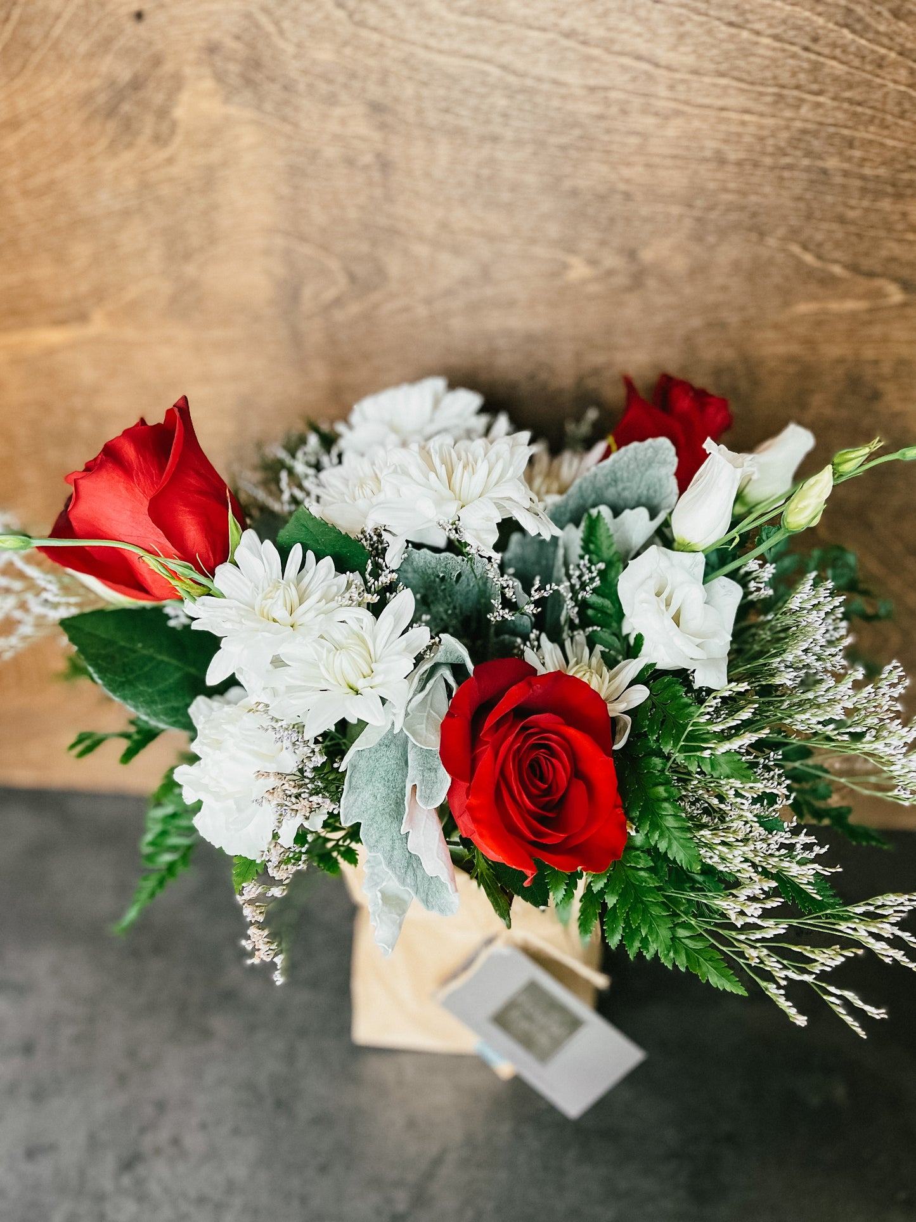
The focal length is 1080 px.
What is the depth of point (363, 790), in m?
0.360
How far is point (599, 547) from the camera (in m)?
0.389
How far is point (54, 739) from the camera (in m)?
0.723
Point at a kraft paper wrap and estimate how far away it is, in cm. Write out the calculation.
Location: (441, 957)
Edge pixels: (350, 988), (598, 935)
Apparent size = sqrt((598 - 350)^2 + (988 - 935)^2) = 254 px
Real size ≈ 12.6 cm
Distance from the camera = focal length * real size / apparent size = 1080 * 12.6 / 254 = 53.6 cm
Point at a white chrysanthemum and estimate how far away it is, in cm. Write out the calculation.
Location: (458, 491)
Edge pixels: (375, 503), (527, 486)
Apparent size = sqrt((527 - 375)^2 + (503 - 486)^2) = 153 px
Real size ≈ 5.1 cm
Distance from the camera = focal length * real size / apparent size = 1080 * 5.1 / 153 = 36.0 cm
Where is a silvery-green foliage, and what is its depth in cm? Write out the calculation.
Location: (387, 809)
Edge pixels: (378, 741), (424, 907)
Apparent size = sqrt((424 - 378)^2 + (907 - 741)^2) = 172 px
Real size ≈ 5.7 cm
Distance from the camera = focal length * real size / apparent size = 1080 * 5.7 / 172 = 35.8 cm
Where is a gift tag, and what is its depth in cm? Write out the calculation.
Location: (541, 1030)
Edge pixels: (466, 971), (615, 1084)
Apparent size = sqrt((615 - 466)^2 + (1084 - 971)^2) = 187 px
Real size ≈ 8.9 cm
Distance from the camera = focal length * real size / apparent size = 1080 * 8.9 / 187 = 51.4 cm
